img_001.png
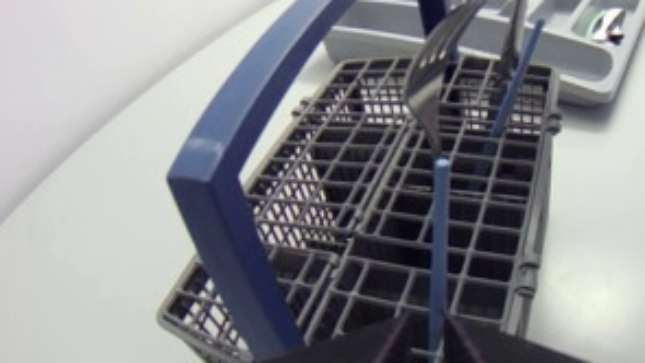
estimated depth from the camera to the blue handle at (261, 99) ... 5.3 in
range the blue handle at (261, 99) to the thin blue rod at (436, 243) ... 2.5 in
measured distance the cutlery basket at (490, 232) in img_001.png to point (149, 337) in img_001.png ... 11.1 in
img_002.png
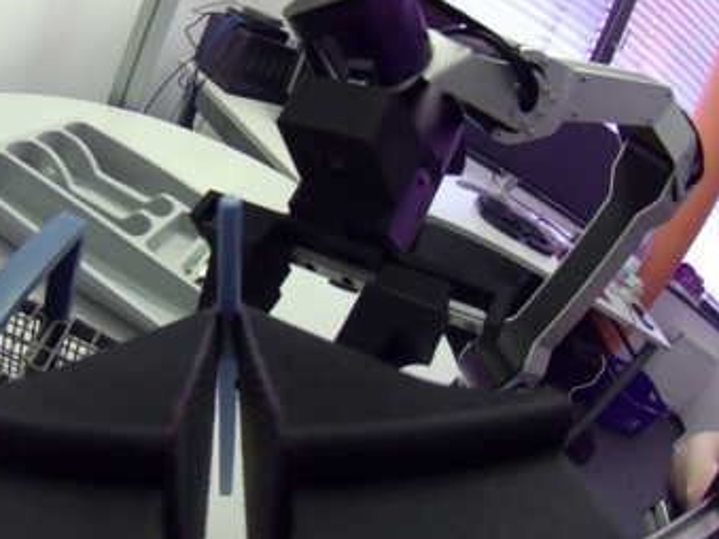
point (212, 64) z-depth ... 51.6 in
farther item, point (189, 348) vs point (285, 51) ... point (285, 51)
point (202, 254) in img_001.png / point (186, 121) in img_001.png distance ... 19.3 in
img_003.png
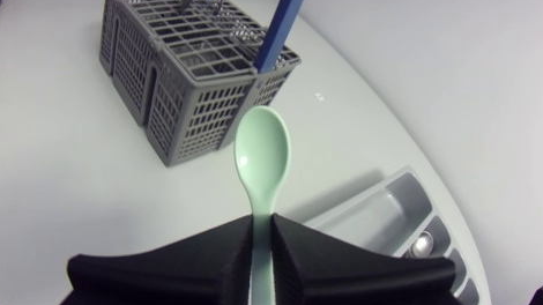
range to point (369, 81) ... 27.4 in
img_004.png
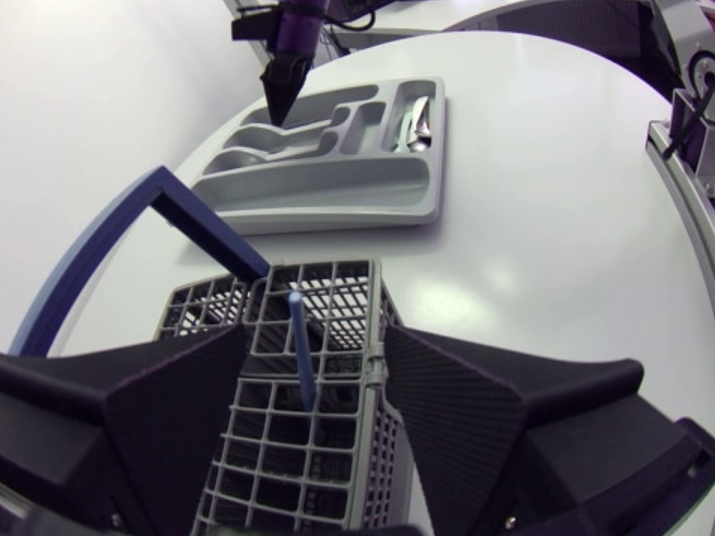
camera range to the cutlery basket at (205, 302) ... 7.6 in
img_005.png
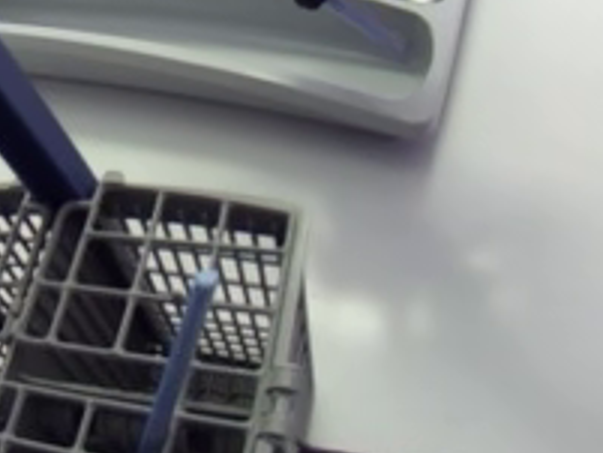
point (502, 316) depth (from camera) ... 11.7 in
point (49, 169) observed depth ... 7.0 in
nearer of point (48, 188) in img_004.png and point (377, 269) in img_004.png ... point (377, 269) in img_004.png
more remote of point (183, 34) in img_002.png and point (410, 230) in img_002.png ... point (183, 34) in img_002.png
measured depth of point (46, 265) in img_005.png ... 7.0 in
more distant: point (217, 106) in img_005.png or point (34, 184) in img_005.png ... point (217, 106) in img_005.png
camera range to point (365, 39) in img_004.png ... 38.2 in
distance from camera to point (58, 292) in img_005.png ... 7.0 in
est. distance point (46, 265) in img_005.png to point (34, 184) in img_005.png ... 1.0 in
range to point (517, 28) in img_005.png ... 15.9 in
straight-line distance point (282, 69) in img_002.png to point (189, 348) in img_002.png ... 58.2 in
